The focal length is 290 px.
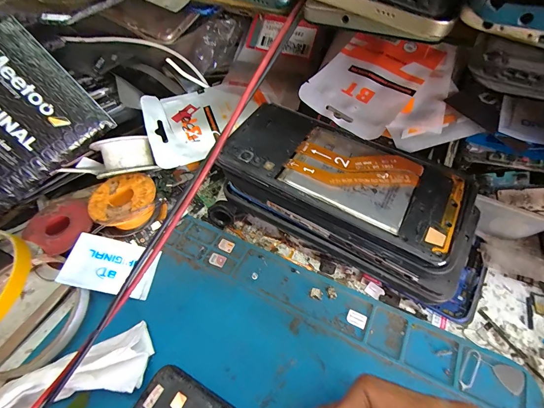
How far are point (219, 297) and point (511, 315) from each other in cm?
20.4

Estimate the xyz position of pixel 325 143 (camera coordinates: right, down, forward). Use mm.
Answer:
(38, -43, 204)

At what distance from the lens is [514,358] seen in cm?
18.2

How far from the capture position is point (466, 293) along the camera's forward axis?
0.204 metres

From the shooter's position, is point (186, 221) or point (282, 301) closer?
point (282, 301)

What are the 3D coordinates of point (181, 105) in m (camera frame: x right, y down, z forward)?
(-0.084, -0.092, 0.269)

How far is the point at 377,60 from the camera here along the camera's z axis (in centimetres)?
23.7

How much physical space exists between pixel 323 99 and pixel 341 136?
3.9 cm

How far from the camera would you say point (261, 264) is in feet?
0.743

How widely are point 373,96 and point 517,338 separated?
0.194 metres

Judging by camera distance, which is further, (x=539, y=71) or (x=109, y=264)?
(x=109, y=264)

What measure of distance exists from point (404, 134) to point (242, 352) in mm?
193

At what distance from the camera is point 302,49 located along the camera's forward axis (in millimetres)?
299

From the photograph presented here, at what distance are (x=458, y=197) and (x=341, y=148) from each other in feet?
0.258

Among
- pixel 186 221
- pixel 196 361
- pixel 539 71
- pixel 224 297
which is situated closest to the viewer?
pixel 539 71

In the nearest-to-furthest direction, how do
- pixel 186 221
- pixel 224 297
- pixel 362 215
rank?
pixel 362 215 < pixel 224 297 < pixel 186 221

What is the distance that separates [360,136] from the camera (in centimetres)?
21.1

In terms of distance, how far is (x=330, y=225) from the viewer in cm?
18.0

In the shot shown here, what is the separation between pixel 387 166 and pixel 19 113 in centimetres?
26.8

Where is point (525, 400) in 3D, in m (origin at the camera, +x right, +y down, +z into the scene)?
(0.147, 0.114, 0.168)

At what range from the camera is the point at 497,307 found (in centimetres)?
20.1

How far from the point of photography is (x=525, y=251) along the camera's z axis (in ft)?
0.722

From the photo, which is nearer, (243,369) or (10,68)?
(243,369)
